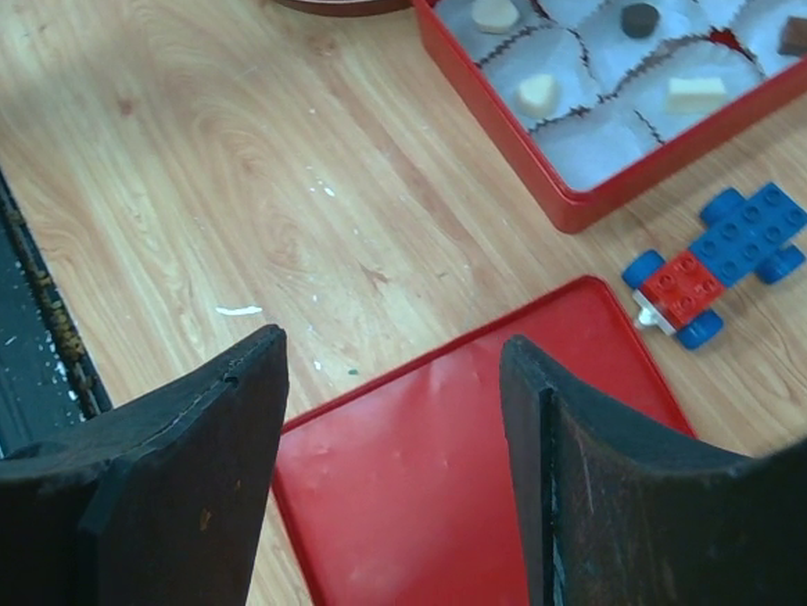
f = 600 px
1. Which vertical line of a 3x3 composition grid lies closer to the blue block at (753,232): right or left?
right
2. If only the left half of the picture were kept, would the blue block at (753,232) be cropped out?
yes
